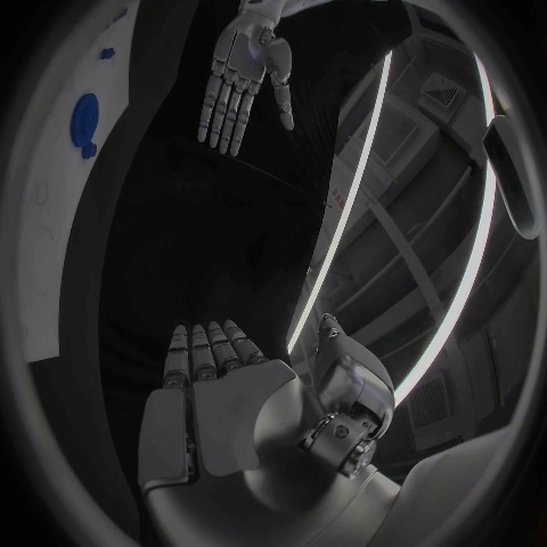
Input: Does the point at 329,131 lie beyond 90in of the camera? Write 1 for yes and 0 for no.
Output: 0
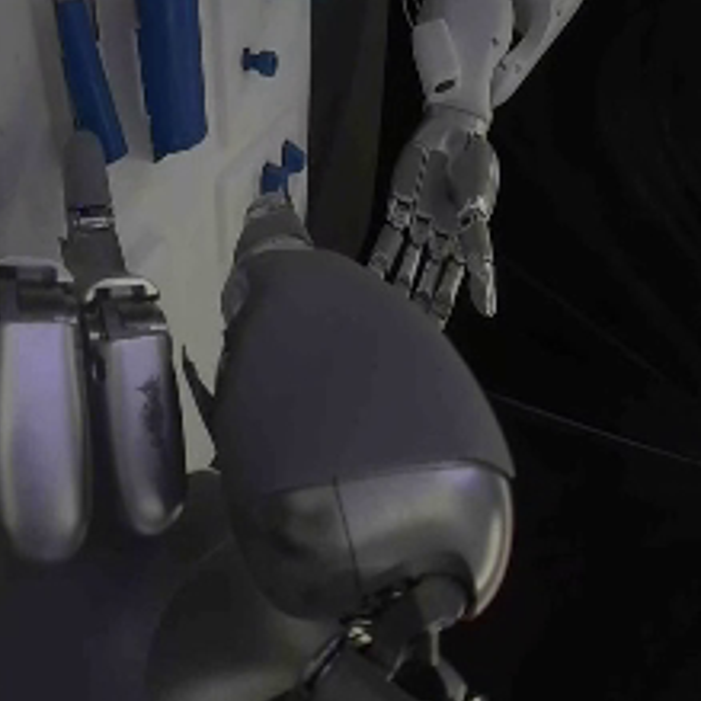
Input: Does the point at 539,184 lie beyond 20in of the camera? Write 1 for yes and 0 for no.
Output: 1
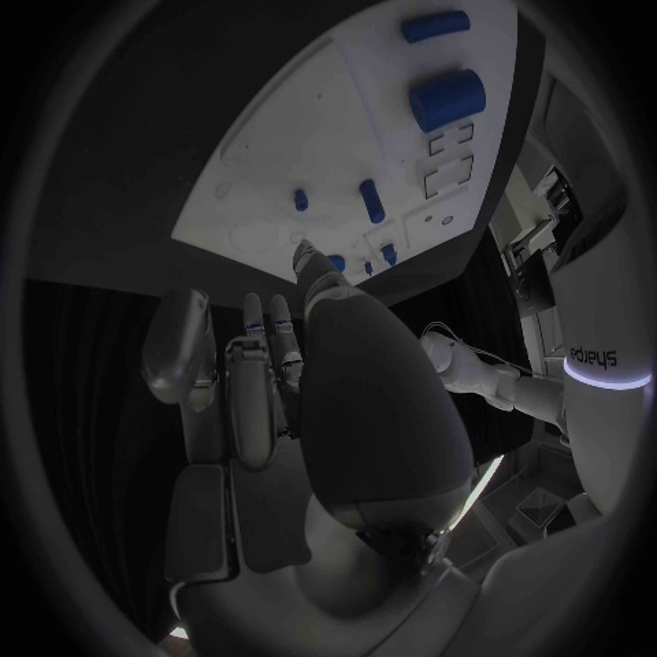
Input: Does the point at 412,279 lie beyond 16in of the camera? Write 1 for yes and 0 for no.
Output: 1
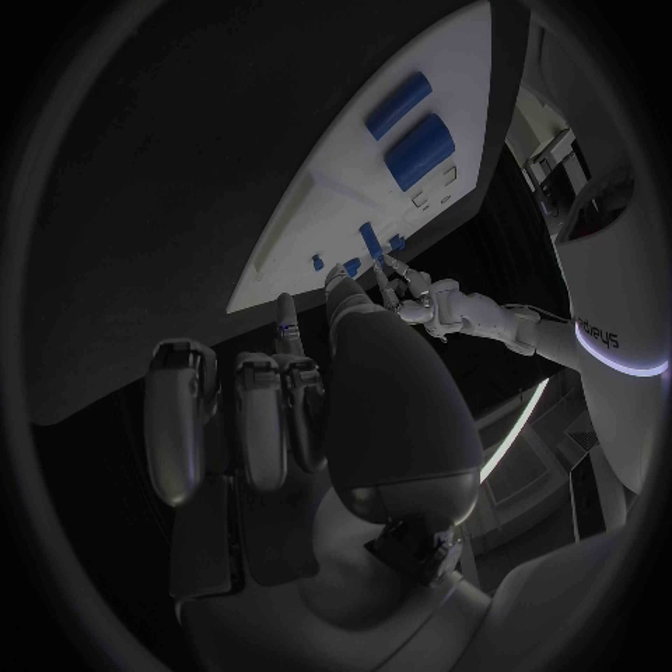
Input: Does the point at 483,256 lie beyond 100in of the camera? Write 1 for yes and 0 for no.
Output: 0
